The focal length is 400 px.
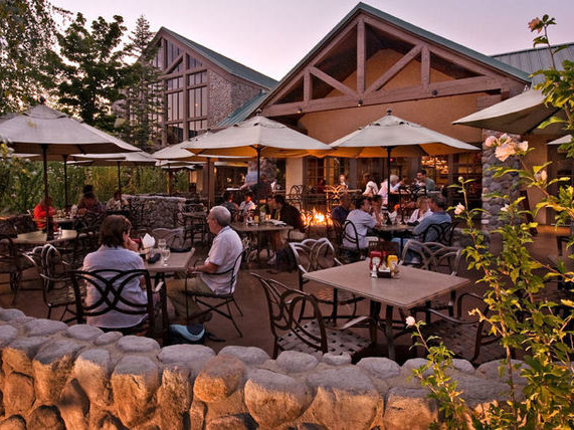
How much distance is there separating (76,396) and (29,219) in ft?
26.9

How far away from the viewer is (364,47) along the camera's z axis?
1116 cm

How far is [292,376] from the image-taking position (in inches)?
72.3

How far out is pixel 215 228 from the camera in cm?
406

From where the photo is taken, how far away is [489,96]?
970 centimetres

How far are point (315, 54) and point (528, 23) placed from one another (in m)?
11.0

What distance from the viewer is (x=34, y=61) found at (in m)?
8.04

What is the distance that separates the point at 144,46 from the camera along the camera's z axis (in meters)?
23.8

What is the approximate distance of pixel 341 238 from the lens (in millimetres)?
6721

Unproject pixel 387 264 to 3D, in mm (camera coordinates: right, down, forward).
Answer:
(874, 435, 3588)

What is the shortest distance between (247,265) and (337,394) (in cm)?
535

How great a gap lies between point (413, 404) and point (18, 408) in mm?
2073

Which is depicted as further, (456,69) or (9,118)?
(456,69)

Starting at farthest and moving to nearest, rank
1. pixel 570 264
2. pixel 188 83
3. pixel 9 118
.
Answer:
pixel 188 83
pixel 9 118
pixel 570 264

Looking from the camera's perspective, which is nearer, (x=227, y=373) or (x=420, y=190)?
(x=227, y=373)

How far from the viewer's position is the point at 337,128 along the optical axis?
14.9 meters

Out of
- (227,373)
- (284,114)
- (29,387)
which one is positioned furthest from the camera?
(284,114)

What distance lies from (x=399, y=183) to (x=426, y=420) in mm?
11348

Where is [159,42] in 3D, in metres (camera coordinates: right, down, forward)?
(-8.00, -10.78, 24.79)

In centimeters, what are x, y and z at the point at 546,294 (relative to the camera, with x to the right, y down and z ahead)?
(230, 71, 374)

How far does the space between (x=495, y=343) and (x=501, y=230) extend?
5.82 ft

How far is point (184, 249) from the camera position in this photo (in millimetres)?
4478

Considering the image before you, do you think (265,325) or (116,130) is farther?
(116,130)
